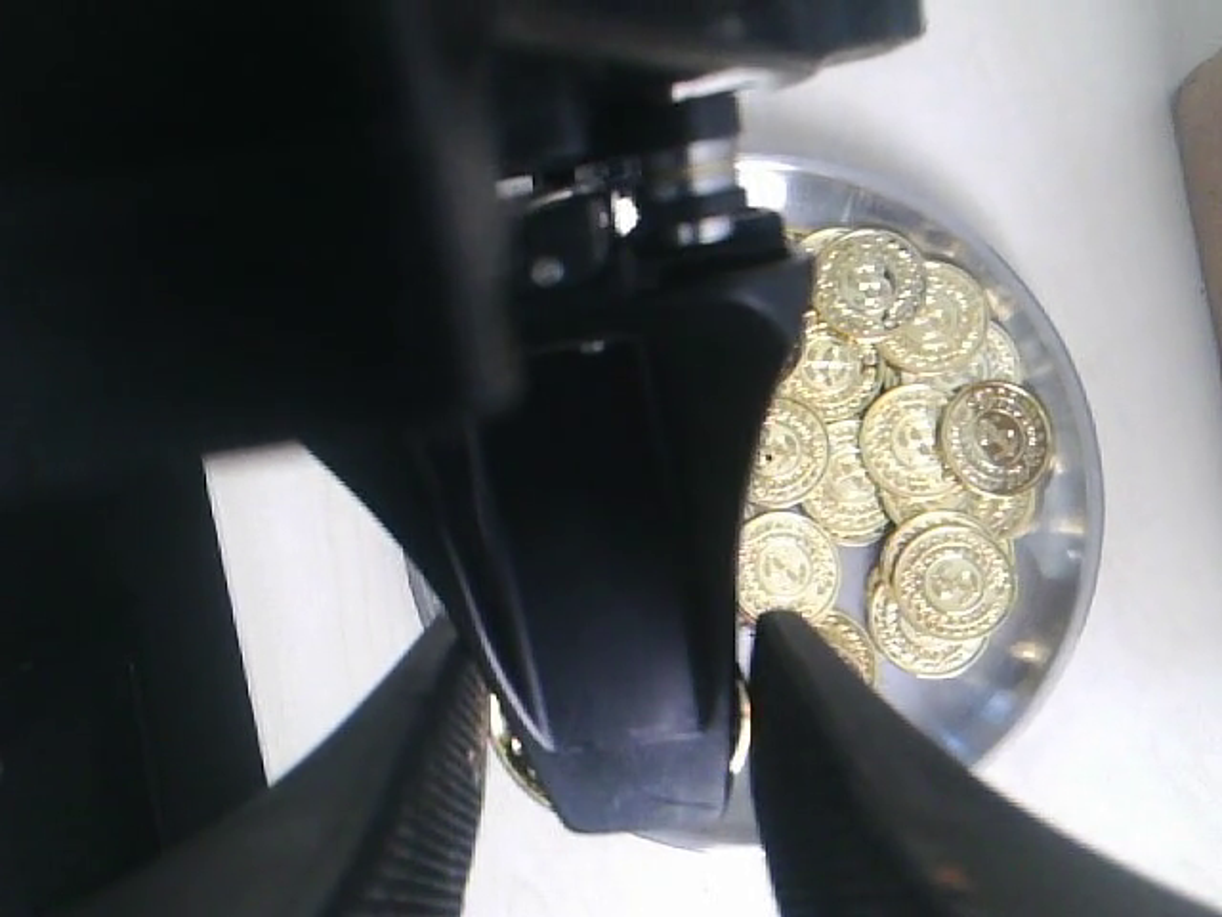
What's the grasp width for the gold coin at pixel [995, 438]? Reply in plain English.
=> A gripper closing on the gold coin at pixel [995, 438] needs an opening of about 0.032 metres.
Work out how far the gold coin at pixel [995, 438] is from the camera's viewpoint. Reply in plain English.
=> The distance from the camera to the gold coin at pixel [995, 438] is 0.275 metres.
